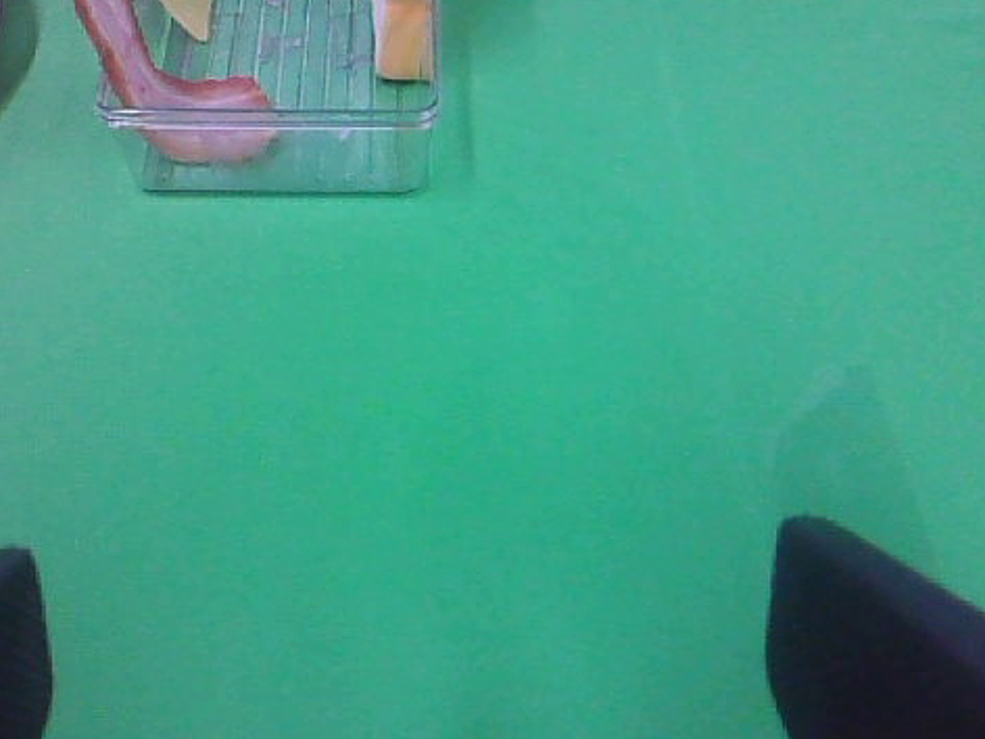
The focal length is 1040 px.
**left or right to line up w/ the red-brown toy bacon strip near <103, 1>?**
left

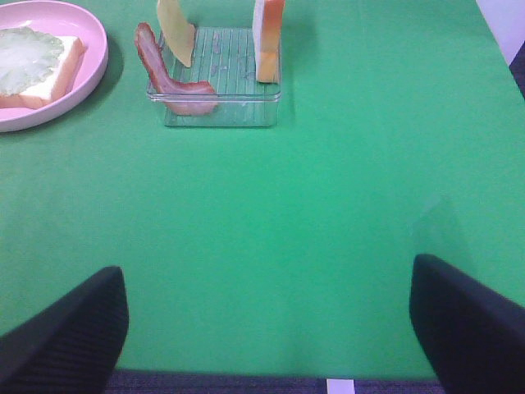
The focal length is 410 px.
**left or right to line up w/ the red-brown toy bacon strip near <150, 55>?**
left

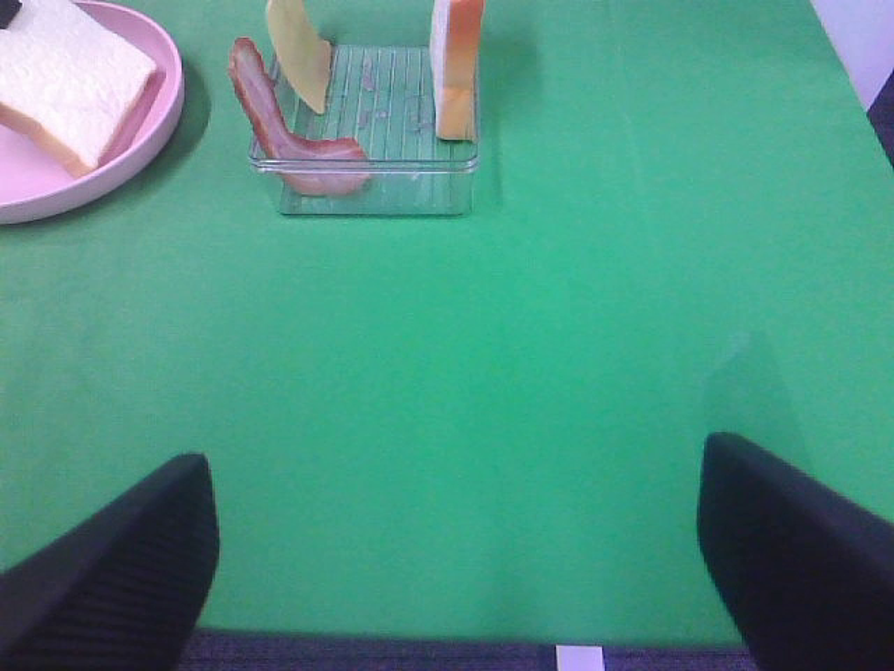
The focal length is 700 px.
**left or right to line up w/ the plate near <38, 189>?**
left

